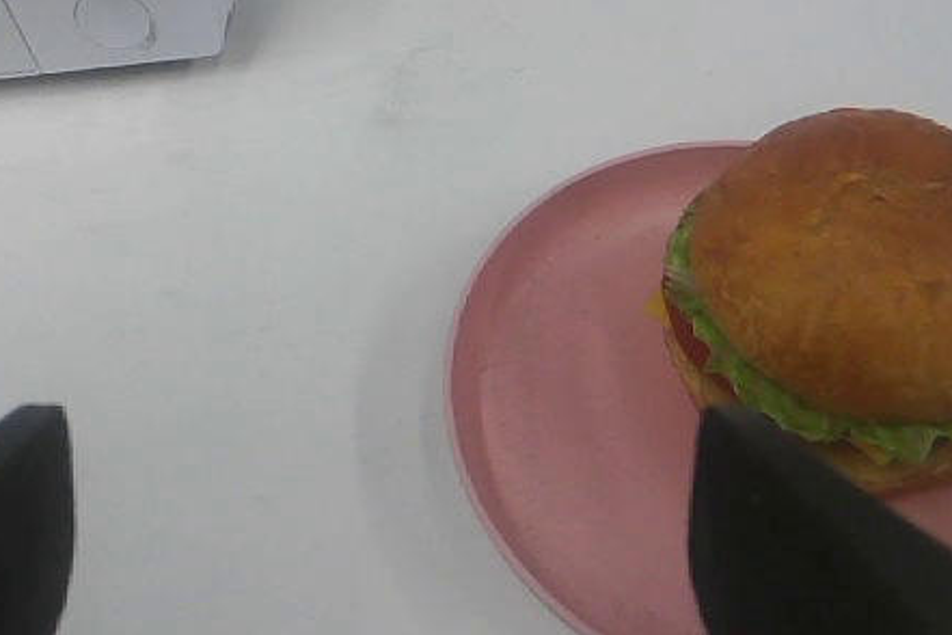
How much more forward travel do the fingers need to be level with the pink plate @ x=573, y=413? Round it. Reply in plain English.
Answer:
In the pointing direction, the distance still to close between the jaws and the pink plate @ x=573, y=413 is 23 cm.
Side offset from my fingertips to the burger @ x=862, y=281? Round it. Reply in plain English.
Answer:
The off-center distance of the burger @ x=862, y=281 from the gripper centerline is 14 cm right.
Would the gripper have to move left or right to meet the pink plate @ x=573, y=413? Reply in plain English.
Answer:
Relative to the gripper, the pink plate @ x=573, y=413 is on the right.
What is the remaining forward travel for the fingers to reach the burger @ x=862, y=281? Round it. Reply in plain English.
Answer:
The forward offset of the burger @ x=862, y=281 from the gripper's fingertips along the gripper's pointing direction is 17 cm.
